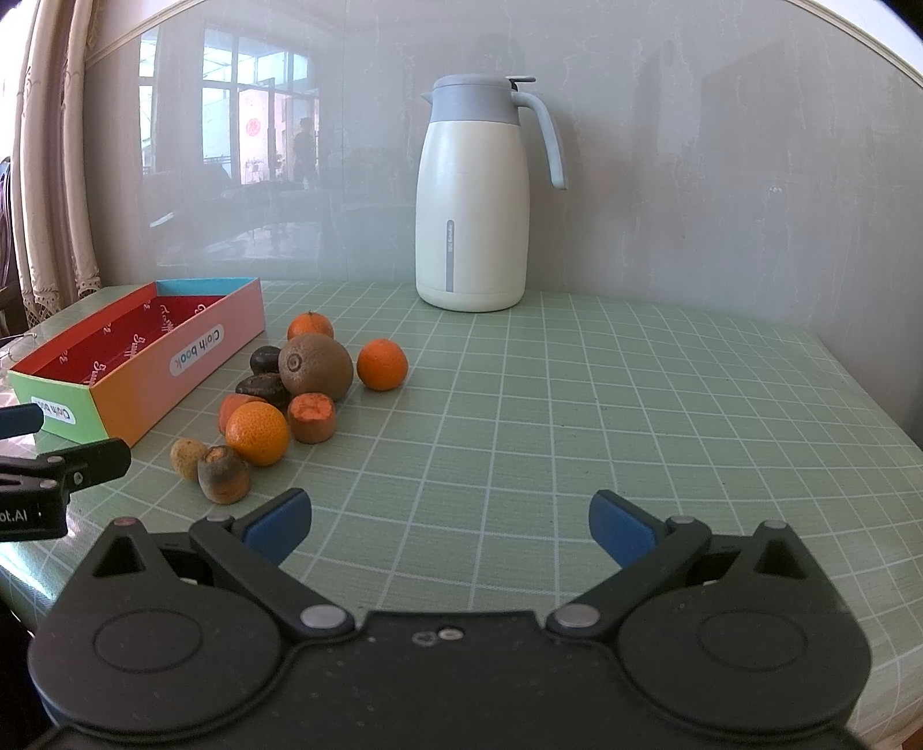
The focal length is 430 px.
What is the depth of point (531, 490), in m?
0.23
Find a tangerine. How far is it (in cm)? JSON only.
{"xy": [258, 428], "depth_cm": 22.7}
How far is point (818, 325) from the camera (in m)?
0.49
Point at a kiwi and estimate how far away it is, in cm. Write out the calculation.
Pixel: (315, 363)
Opposite edges: (313, 392), (320, 333)
Size in the image = sqrt((320 - 313)^2 + (392 - 333)^2) = 59 px
True size: about 4.0 cm
Depth = focal length * true size / size in the image = 430 * 4.0 / 59 = 29.2 cm
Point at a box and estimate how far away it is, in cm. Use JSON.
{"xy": [107, 378], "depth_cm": 21.8}
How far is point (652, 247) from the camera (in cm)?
50.6
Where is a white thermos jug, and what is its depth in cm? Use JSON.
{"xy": [472, 186], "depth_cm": 40.3}
